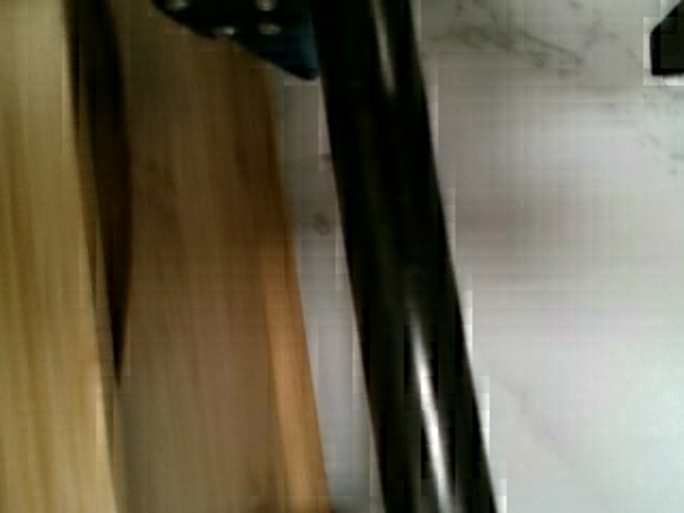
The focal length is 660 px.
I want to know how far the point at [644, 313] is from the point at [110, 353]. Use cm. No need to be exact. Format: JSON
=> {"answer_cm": 17}
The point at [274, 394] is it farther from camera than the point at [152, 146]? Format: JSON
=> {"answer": true}
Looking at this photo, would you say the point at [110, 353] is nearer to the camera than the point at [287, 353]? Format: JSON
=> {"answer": true}
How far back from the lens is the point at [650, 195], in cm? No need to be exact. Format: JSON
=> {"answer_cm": 20}
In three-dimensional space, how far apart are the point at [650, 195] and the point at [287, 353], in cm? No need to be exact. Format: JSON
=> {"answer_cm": 12}
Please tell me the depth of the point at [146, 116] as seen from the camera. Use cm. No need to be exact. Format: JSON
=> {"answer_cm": 13}
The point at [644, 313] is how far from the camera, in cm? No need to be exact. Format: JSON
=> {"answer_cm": 20}
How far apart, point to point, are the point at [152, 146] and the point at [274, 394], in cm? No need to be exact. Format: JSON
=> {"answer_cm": 8}
